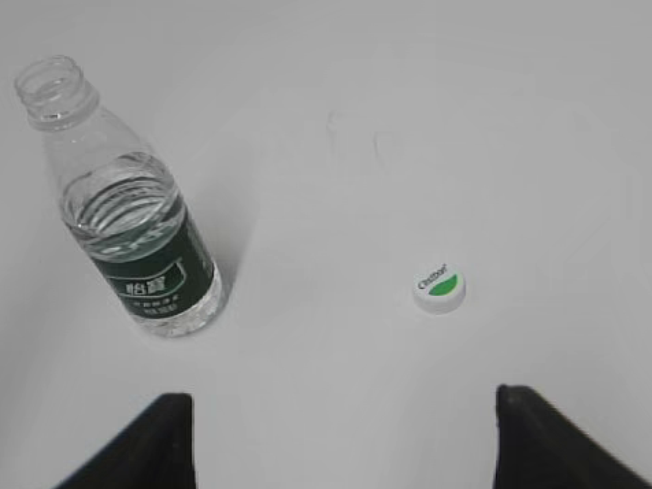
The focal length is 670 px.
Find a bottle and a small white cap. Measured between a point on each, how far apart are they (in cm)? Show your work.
Bottle: pixel (121, 202), depth ≈ 32.4 cm
Small white cap: pixel (440, 286), depth ≈ 38.9 cm
Gap across the image ≈ 16.7 cm
Depth gap = 38.9 - 32.4 = 6.5 cm
Distance = √(gap across the image² + depth gap²) = √(16.7² + 6.5²) = 17.9 cm
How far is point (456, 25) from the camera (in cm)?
56.1
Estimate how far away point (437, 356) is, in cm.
37.9
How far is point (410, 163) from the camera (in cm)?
47.2
